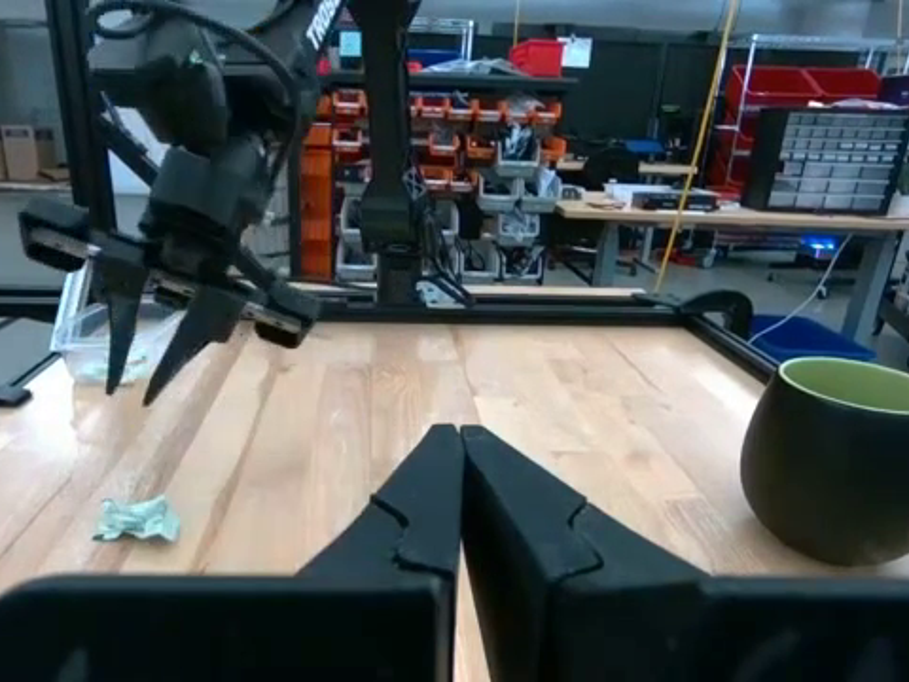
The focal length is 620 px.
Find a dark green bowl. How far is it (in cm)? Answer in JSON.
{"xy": [853, 436], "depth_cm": 32.8}
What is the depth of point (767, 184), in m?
2.214
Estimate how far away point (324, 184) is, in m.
2.408
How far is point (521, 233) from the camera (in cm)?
221.0
